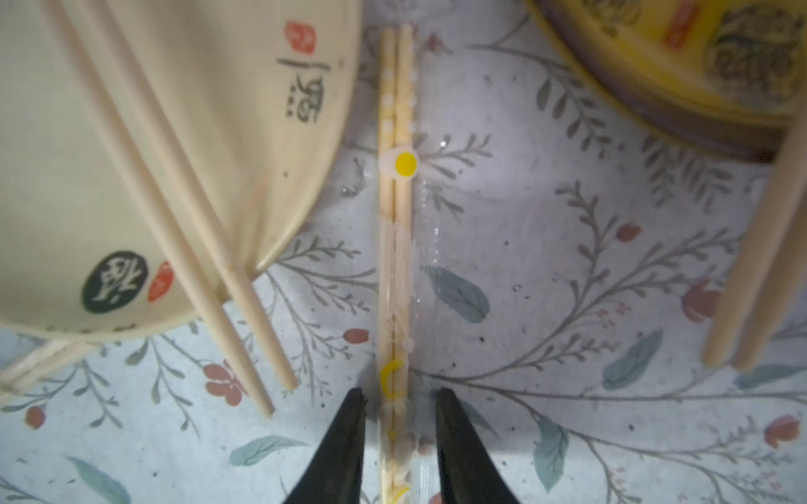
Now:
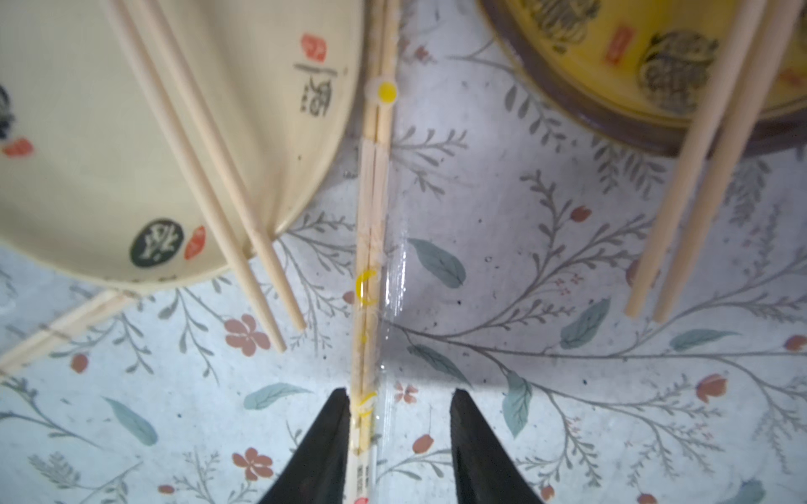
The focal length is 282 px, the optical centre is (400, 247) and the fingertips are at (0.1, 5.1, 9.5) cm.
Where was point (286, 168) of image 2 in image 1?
[269, 188]
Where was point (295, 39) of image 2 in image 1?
[277, 28]
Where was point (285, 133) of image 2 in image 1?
[267, 144]
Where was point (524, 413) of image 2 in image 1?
[560, 465]
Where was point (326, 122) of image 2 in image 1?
[318, 130]
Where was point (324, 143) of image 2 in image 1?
[316, 156]
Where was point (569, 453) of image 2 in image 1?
out of view
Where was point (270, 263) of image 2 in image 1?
[248, 307]
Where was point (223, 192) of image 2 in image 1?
[188, 223]
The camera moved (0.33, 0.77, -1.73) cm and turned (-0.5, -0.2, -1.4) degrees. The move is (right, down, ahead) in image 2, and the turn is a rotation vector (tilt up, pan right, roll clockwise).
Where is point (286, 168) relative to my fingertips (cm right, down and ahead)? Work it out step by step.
Match in image 1: (269, 188)
Lens distortion: small
Without the rotation = (269, 188) rotated by (0.5, 0.2, 1.4) degrees = (271, 182)
Disparity in x = 271 − 286 = -15 px
Pixels from centre = 271 − 400 = -129 px
Depth = (focal length × move right − pixels from centre × move ahead) / disparity = (282 × 0.33 − (-129) × (-1.73)) / (-15) = (93.06 − 223.17) / (-15) = -130.11 / (-15) = 8.7 cm
Right of the camera ≈ -3.5 cm
Down from the camera ≈ -2.2 cm
From the fingertips = (right, down, depth) − fingertips = (-3.5, -2.2, 8.7) − (0.1, 5.1, 9.5) = (-3.6, -7.3, -0.8) cm
Between the fingers? no
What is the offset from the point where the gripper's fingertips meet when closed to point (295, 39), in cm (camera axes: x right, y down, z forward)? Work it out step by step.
Match in image 1: (277, 28)
Lens distortion: small, but non-square pixels can throw off triangulation
Depth ≈ 8.5 cm
Right of the camera ≈ -3.2 cm
Down from the camera ≈ -5.9 cm
From the fingertips = (right, down, depth) − fingertips = (-3.2, -5.9, 8.5) − (0.1, 5.1, 9.5) = (-3.3, -11.0, -1.0) cm
Between the fingers? no
